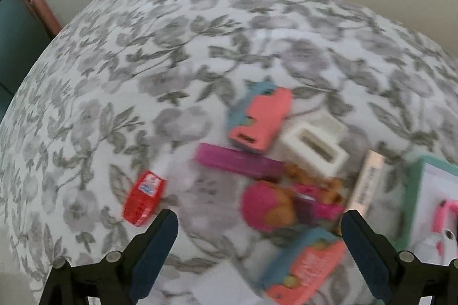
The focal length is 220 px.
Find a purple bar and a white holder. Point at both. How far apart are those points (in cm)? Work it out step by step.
Purple bar: pixel (238, 163), depth ~ 19.0 cm
White holder: pixel (314, 145), depth ~ 17.9 cm
Difference in the image plane ~ 6.6 cm
Depth difference = 19.0 - 17.9 = 1.1 cm
Distance = sqrt(difference in the image plane**2 + depth difference**2) = sqrt(6.6**2 + 1.1**2) = 6.7 cm
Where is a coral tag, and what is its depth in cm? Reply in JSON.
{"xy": [305, 270], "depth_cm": 14.4}
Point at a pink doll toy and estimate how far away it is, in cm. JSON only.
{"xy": [277, 205], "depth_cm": 14.9}
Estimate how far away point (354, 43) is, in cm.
24.9
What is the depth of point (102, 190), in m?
0.19
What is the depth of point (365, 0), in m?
0.30
